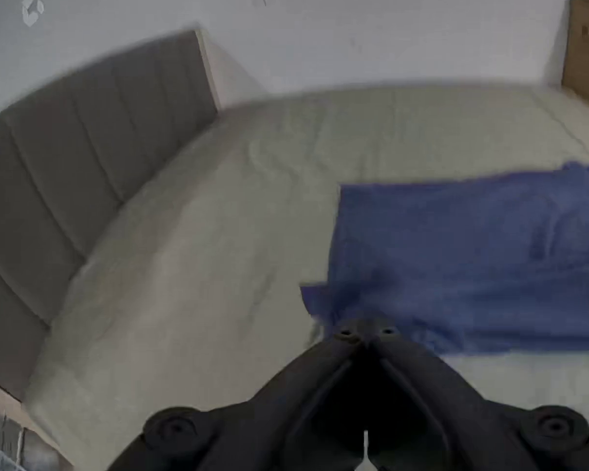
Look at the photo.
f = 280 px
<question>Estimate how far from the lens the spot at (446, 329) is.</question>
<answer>9.3in.</answer>
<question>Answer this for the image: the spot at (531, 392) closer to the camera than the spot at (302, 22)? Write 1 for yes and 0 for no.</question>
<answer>1</answer>
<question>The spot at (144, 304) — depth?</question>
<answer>That's 14.6in.</answer>
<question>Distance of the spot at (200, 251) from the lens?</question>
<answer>Around 16.6in.</answer>
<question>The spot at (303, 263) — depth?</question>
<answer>13.9in or so.</answer>
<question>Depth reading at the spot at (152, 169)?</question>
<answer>Roughly 27.5in.</answer>
